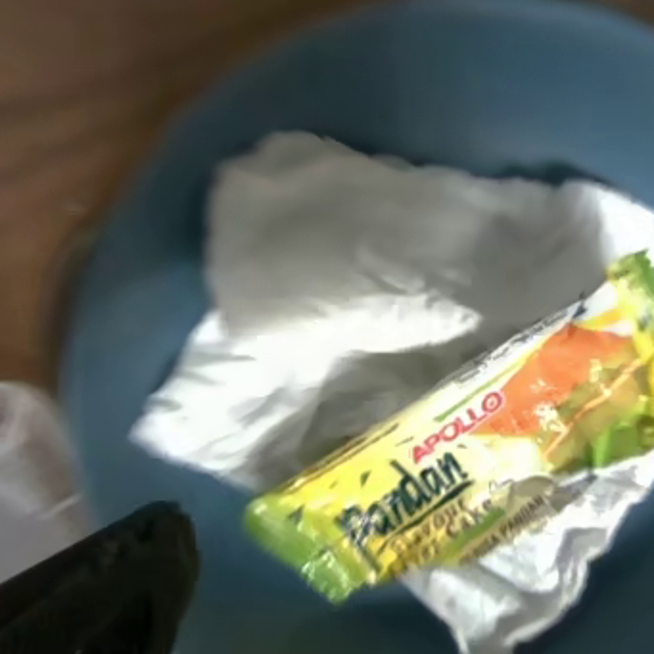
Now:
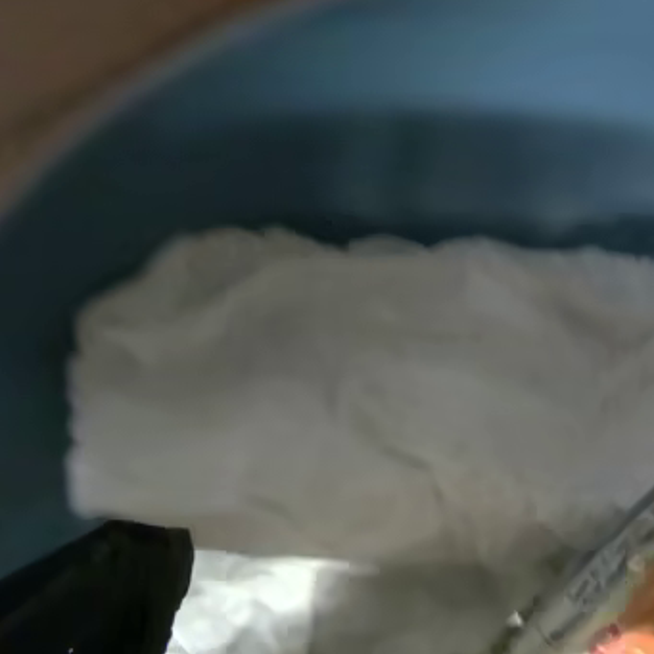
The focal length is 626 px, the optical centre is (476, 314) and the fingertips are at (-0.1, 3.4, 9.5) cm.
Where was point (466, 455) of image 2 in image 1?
[427, 289]
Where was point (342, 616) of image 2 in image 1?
[342, 381]
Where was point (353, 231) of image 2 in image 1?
[376, 149]
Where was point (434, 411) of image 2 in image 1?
[413, 258]
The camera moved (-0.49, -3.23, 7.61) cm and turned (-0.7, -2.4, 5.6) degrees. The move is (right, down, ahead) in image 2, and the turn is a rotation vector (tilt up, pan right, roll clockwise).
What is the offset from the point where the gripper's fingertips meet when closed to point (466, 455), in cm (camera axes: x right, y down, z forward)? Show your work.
Same point in image 1: (427, 289)
Lens distortion: small
Without the rotation = (427, 289) rotated by (0.7, 2.4, -5.6) degrees = (451, 285)
Shift in y = 285 - 455 = -170 px
Pixels from centre = 285 - 314 = -29 px
Depth = (focal length × move down - pixels from centre × move ahead) / shift = (626 × (-3.23) - (-29) × 7.61) / (-170) = (-2021.98 - (-220.69)) / (-170) = -1801.29 / (-170) = 10.6 cm
Right of the camera = (x - centre x) × depth / focal length = (466 - 476) × 10.6 / 626 = -0.2 cm
Down from the camera = (y - centre y) × depth / focal length = (455 - 314) × 10.6 / 626 = 2.4 cm
From the fingertips = (right, down, depth) - fingertips = (-0.2, 2.4, 10.6) - (-0.1, 3.4, 9.5) = (-0.1, -1.0, 1.1) cm
Between the fingers? maybe
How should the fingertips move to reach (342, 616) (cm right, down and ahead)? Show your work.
Same point in image 1: (342, 381)
Lens distortion: small
Without the rotation = (342, 381) rotated by (0.7, 2.4, -5.6) degrees = (376, 384)
Shift in y = 384 - 616 = -232 px
Pixels from centre = 384 - 314 = 70 px
Depth = (focal length × move down - pixels from centre × move ahead) / shift = (626 × (-3.23) - 70 × 7.61) / (-232) = (-2021.98 - 532.7) / (-232) = -2554.68 / (-232) = 11.0 cm
Right of the camera = (x - centre x) × depth / focal length = (342 - 476) × 11.0 / 626 = -2.4 cm
Down from the camera = (y - centre y) × depth / focal length = (616 - 314) × 11.0 / 626 = 5.3 cm
From the fingertips = (right, down, depth) - fingertips = (-2.4, 5.3, 11.0) - (-0.1, 3.4, 9.5) = (-2.3, 1.9, 1.5) cm
Between the fingers? no
